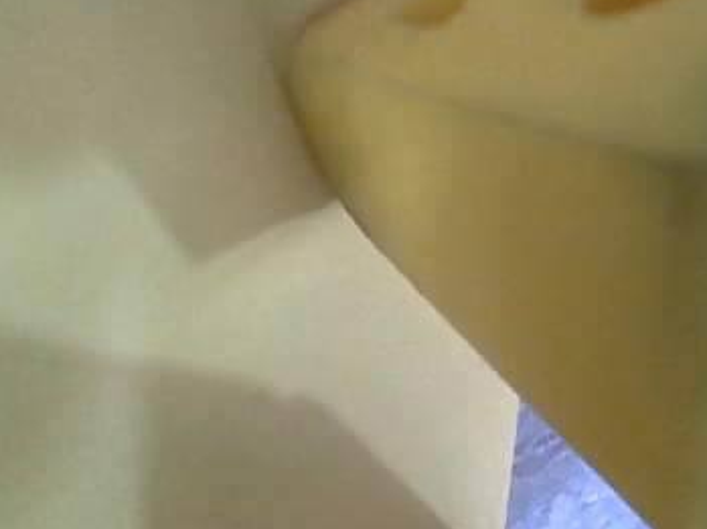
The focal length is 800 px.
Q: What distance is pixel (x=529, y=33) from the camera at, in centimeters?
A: About 3 centimeters.
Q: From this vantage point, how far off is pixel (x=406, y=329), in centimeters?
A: About 7 centimeters.
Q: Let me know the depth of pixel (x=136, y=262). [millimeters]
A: About 53 millimeters.
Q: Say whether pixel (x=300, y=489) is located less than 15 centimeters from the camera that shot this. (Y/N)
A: Y.
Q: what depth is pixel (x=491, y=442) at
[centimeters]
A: About 8 centimeters.
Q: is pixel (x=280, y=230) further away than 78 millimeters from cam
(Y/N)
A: N.
